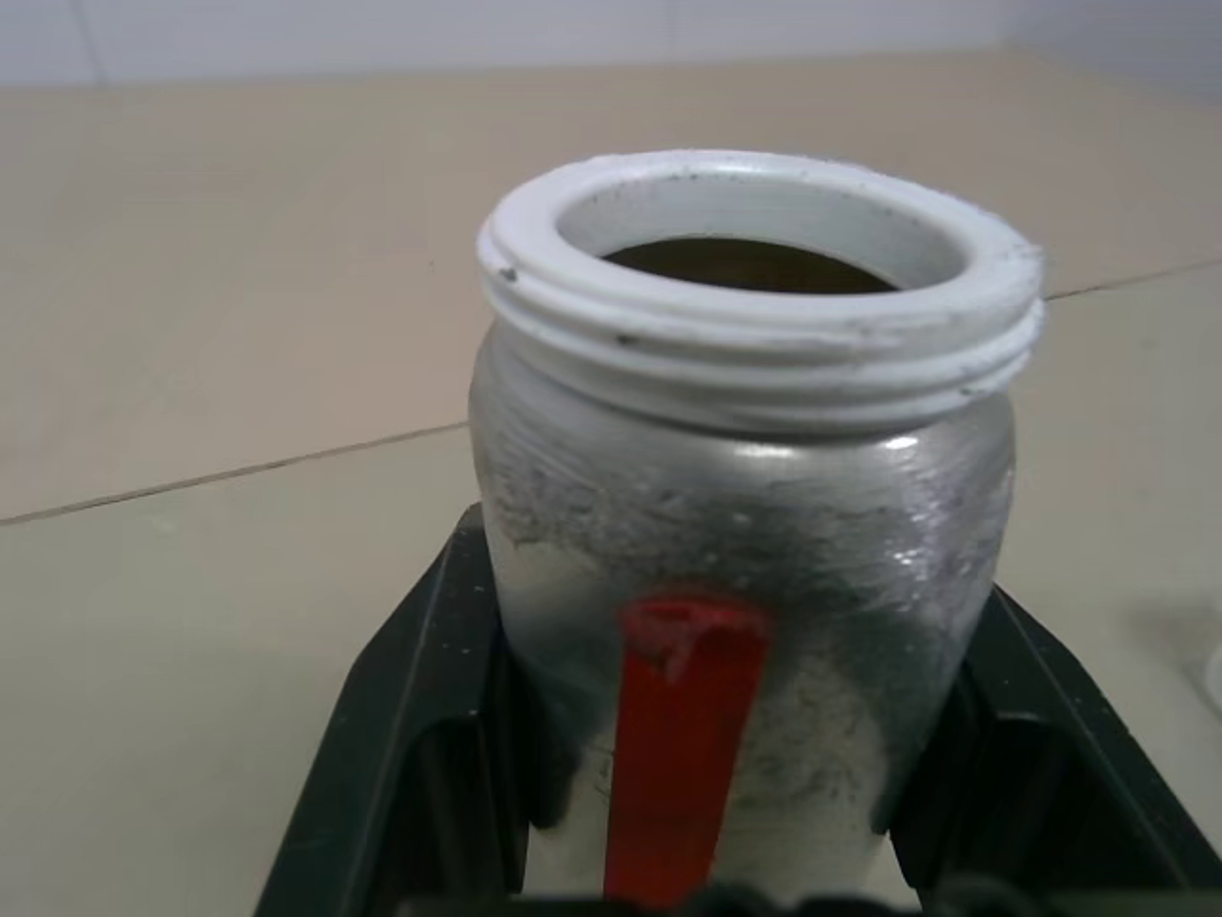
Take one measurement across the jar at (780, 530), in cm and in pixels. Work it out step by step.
Physical size ~ 4.2 cm
Edges: (483, 515), (1002, 542)
Size in pixels = sqrt((1002 - 483)**2 + (542 - 515)**2) = 520 px
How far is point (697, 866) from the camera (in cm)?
6.5
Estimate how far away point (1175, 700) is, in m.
0.150
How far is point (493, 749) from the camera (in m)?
0.060
